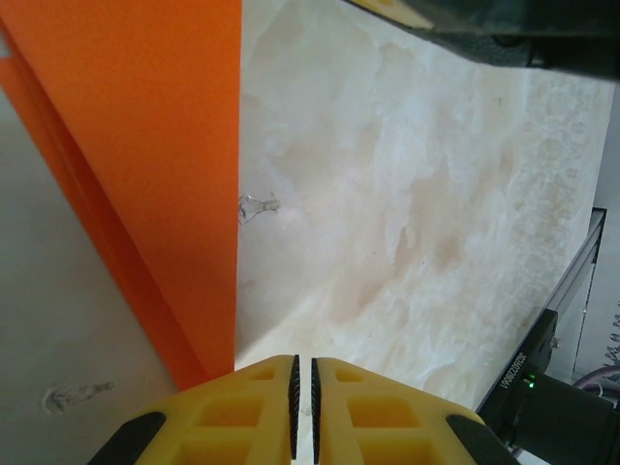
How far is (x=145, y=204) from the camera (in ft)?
0.237

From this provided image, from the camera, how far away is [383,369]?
0.157 metres

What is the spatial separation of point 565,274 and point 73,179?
1.497 feet

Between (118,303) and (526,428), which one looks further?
(526,428)

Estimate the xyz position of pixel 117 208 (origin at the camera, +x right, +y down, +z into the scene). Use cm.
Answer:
(-3.4, -0.5, 6.9)

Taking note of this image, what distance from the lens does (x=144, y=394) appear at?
0.274ft

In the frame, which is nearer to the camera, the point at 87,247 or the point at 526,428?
the point at 87,247

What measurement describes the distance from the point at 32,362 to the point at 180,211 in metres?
0.037

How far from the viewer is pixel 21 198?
0.061 m

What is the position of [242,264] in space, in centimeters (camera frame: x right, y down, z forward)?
(-1.5, 0.7, 9.5)

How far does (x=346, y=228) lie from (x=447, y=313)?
103 mm

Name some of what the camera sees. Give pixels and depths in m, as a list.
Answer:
- sheet (145, 126): 0.069 m

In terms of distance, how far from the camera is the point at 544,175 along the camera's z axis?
26.2 centimetres

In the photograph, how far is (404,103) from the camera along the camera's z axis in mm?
128

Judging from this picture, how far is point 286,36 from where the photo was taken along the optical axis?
8.9 centimetres

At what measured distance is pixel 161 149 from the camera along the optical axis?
72 mm

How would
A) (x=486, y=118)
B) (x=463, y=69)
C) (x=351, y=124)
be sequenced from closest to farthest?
(x=351, y=124)
(x=463, y=69)
(x=486, y=118)

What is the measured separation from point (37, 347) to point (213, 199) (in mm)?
42
